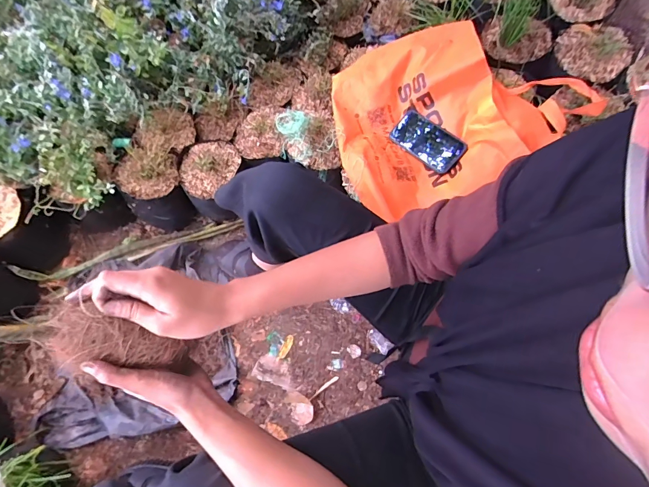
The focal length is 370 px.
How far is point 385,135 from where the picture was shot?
0.78m

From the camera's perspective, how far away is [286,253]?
523 millimetres

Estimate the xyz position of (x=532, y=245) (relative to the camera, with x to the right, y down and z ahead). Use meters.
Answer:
(0.147, 0.001, 0.260)

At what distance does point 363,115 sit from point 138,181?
0.52m

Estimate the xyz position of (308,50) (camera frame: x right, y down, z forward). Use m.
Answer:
(-0.040, -0.487, 0.929)

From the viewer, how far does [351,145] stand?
745mm

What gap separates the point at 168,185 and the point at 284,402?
548mm

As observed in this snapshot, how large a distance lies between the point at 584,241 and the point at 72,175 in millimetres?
884

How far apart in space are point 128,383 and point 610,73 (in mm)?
1012

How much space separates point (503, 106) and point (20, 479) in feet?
3.49

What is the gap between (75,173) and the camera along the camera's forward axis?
0.77m

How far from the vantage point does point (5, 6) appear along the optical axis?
2.908 feet

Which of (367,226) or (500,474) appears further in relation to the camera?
(367,226)

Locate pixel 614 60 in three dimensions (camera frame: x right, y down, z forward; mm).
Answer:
(602, -380, 765)

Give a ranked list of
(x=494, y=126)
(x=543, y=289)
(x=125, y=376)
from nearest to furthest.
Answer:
(x=543, y=289) < (x=125, y=376) < (x=494, y=126)

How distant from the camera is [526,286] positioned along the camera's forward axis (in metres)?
0.26

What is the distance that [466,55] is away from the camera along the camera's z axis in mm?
707

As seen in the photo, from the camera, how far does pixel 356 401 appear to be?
77.4 centimetres

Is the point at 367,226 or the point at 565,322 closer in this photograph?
the point at 565,322

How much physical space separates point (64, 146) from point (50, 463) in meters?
0.60

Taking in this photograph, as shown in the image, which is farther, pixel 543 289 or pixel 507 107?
pixel 507 107

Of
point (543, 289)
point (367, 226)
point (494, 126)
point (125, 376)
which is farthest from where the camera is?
point (494, 126)

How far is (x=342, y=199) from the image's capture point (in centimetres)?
50.5
